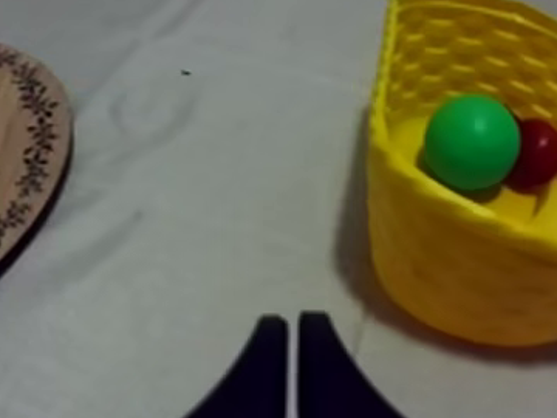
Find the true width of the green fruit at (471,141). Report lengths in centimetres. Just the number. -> 6.1
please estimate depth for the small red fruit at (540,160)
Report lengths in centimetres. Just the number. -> 39.0
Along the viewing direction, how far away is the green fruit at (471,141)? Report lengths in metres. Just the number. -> 0.365
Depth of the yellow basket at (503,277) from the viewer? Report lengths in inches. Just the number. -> 10.1
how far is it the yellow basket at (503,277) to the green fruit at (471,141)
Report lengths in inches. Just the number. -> 5.1
